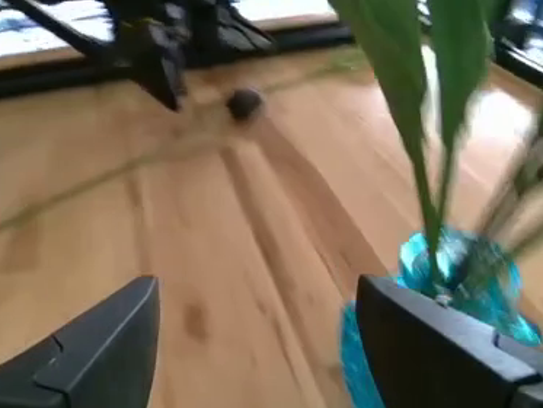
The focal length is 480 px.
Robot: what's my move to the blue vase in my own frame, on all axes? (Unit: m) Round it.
0.10 metres right / 0.04 metres down / 0.07 metres forward
